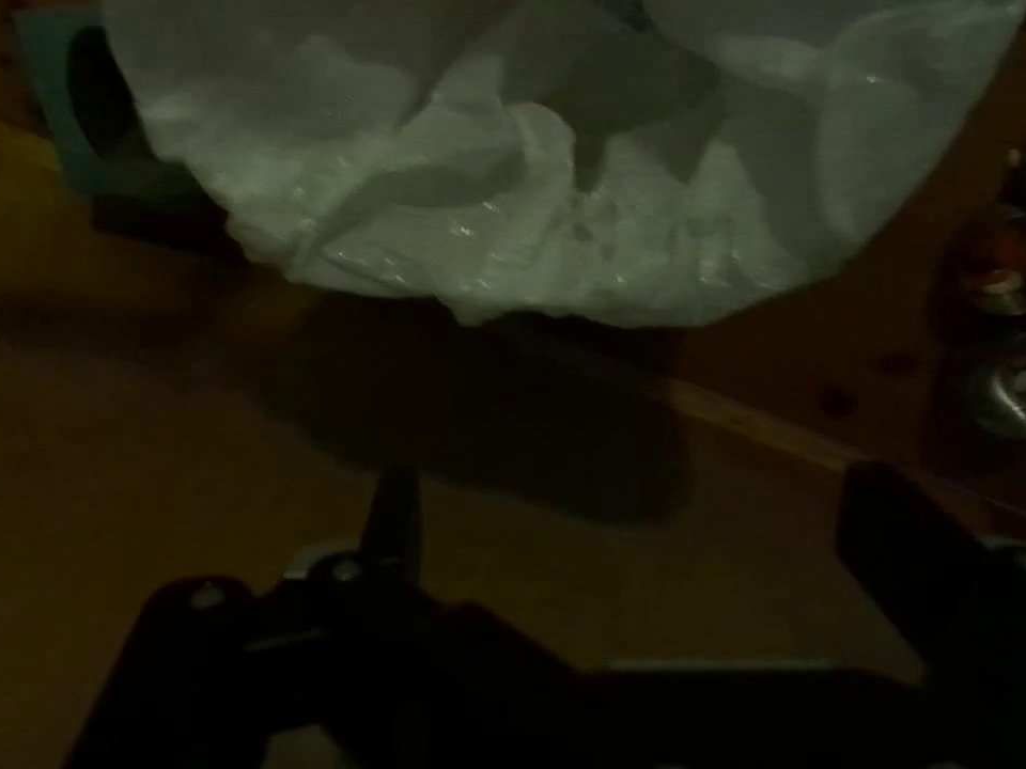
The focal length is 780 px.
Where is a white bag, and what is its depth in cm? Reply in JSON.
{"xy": [482, 202], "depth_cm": 29.3}
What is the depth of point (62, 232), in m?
0.54
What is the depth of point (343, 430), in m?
0.47
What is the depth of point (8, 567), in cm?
34.0
